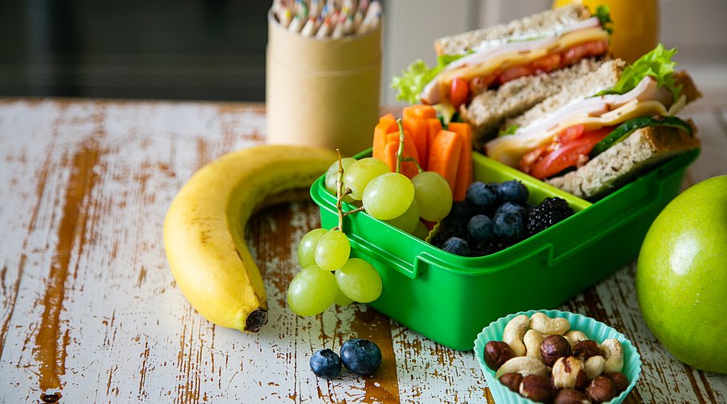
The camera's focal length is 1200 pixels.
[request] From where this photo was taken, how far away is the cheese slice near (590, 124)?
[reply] Approx. 618 millimeters
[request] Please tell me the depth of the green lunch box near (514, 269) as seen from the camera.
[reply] Approx. 545 millimeters
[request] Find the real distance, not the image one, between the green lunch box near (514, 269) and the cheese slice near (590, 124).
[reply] Approx. 113 millimeters
